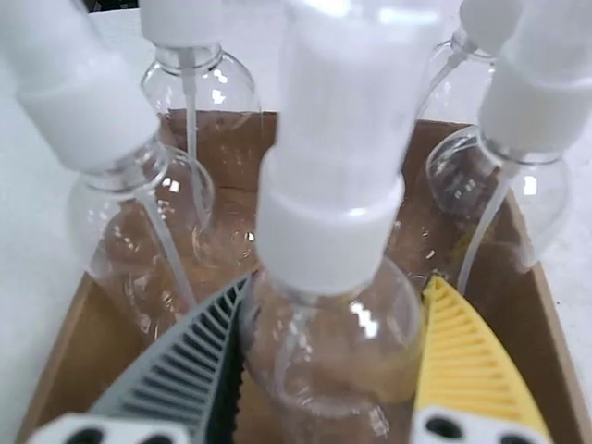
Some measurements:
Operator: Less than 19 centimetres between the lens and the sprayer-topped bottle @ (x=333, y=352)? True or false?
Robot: true
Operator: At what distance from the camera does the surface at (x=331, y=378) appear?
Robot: ~8.6 centimetres
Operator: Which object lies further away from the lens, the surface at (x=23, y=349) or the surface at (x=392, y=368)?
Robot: the surface at (x=23, y=349)
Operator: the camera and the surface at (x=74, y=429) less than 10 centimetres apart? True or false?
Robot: true
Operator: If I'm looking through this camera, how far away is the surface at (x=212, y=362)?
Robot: ~8.7 centimetres
